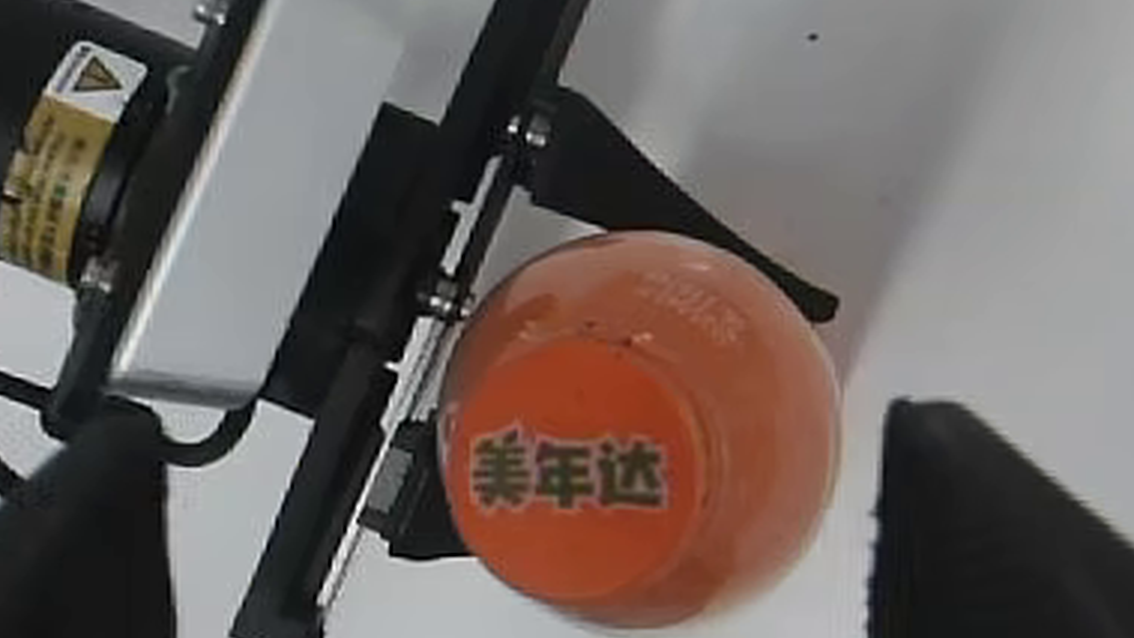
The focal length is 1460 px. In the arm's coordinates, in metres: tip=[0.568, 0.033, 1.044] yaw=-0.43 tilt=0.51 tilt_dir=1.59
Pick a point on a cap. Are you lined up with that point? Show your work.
Cap: at (587, 465)
Spot straight below the gripper: (610, 455)
Gap right in the picture ≈ -0.003 m
Gap up in the picture ≈ -0.001 m
Picture right, in the arm's axes = (cos(yaw), sin(yaw)) = (cos(-0.43), sin(-0.43)) = (0.909, -0.417)
Picture up, in the arm's axes = (-sin(yaw), cos(yaw)) = (0.417, 0.909)
Move = gap right × picture right + gap up × picture up = -0.003 × (0.909, -0.417) + (-0.001) × (0.417, 0.909) = (-0.003, 0.000) m
Goal = tip + move = (0.568, 0.033) + (-0.003, 0.000) = (0.565, 0.033) m
Length of the move = √((-0.003)² + 0.000²) = 0.003 m
Lined up (within 0.02 m)? 0.003 < 0.02, so yes
